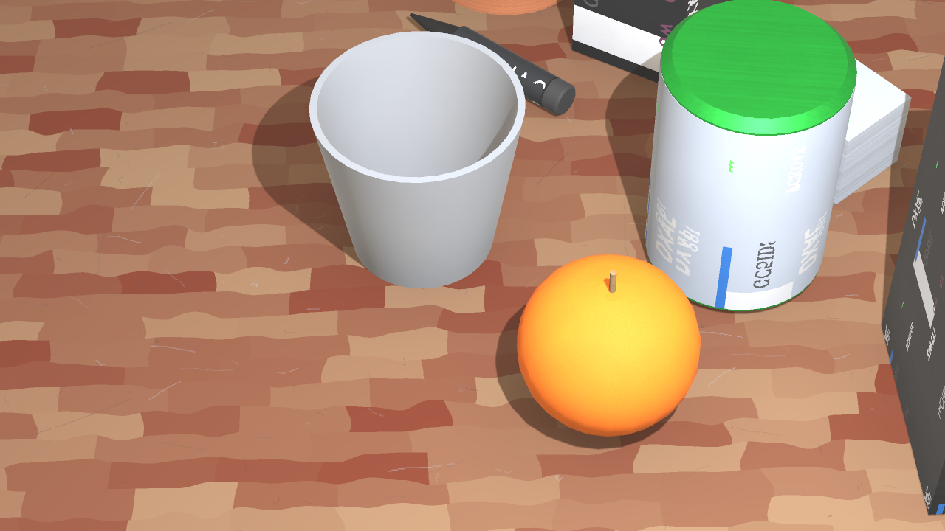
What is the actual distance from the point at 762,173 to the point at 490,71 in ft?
0.410

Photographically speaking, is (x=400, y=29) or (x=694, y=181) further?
(x=400, y=29)

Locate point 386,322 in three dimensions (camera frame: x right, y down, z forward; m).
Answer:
(-0.035, 0.023, 0.796)

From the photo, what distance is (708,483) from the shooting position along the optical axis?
743 mm

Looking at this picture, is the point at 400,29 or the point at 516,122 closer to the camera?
the point at 516,122

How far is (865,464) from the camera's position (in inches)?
29.44

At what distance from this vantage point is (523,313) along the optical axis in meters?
0.743

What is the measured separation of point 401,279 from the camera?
804 mm

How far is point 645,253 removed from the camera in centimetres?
81.9

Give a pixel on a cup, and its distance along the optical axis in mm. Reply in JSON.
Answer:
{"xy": [418, 133], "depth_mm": 826}

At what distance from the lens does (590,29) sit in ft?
2.903

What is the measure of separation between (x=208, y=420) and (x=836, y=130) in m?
0.266

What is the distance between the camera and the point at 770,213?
2.458 feet

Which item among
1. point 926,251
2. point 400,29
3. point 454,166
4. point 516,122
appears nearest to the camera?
point 926,251

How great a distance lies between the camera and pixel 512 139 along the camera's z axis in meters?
0.756

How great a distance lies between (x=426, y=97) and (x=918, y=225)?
0.212 metres

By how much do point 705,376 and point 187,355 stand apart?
0.681 ft

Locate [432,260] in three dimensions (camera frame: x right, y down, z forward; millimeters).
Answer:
(-16, -2, 790)
